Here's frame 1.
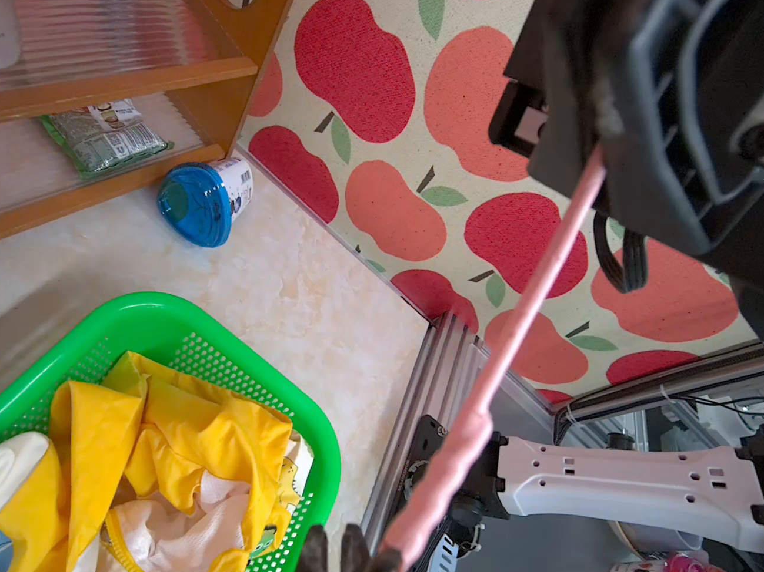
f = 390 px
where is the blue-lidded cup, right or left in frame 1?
left
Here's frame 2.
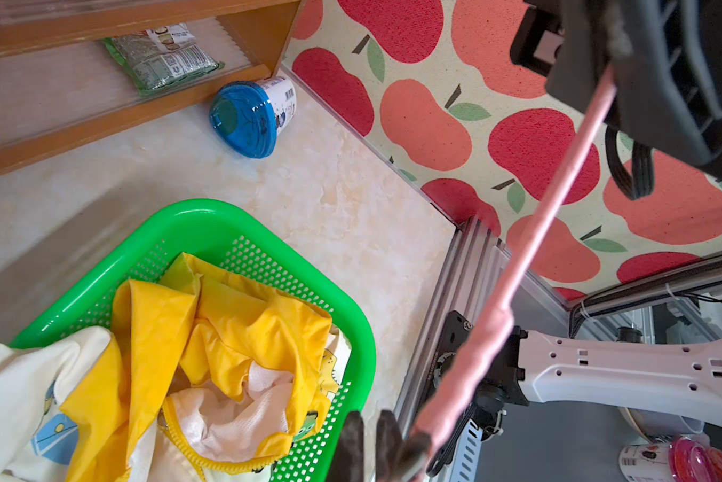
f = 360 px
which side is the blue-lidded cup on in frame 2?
left
